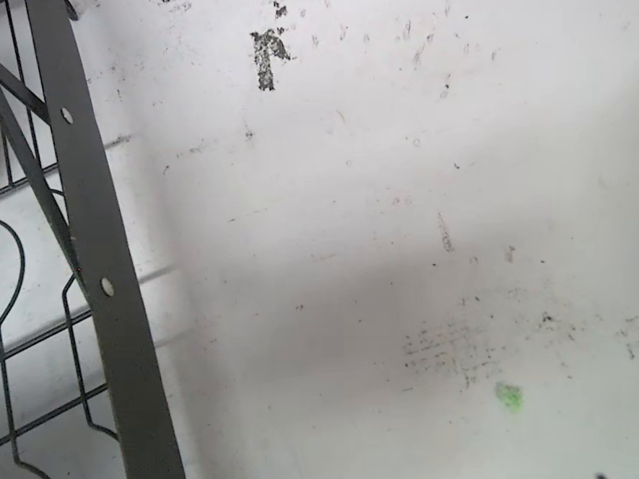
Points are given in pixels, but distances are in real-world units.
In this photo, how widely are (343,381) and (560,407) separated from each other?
99mm

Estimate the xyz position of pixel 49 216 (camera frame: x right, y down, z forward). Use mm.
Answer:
(-111, -9, 207)

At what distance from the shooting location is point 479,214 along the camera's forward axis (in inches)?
9.93

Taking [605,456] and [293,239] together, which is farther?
[293,239]

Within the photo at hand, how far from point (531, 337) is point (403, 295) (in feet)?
0.21

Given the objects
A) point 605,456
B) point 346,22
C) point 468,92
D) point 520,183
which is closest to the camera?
point 605,456

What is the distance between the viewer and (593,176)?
0.815 ft

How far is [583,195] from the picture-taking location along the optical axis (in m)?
0.25

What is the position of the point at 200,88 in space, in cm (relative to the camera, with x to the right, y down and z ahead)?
(-7.5, -9.1, 31.5)

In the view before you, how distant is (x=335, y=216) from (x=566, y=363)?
5.19 inches

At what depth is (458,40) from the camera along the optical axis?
0.29 metres

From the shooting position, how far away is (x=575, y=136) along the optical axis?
25.8cm

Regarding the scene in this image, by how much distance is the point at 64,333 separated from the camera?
0.845 feet

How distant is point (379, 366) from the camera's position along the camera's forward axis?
0.23 metres

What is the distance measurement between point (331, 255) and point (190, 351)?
8.6 cm

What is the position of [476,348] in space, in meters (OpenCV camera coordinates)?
(0.075, 0.048, 0.230)

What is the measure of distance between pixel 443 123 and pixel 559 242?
0.09m

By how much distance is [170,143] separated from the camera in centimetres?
30.4

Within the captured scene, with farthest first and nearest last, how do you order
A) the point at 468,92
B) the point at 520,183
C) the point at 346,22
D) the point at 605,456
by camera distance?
the point at 346,22, the point at 468,92, the point at 520,183, the point at 605,456

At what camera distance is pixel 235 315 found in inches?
10.13

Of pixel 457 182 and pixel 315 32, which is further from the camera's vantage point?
pixel 315 32

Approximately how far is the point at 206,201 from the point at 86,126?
7.4cm

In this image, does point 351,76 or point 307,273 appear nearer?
point 307,273
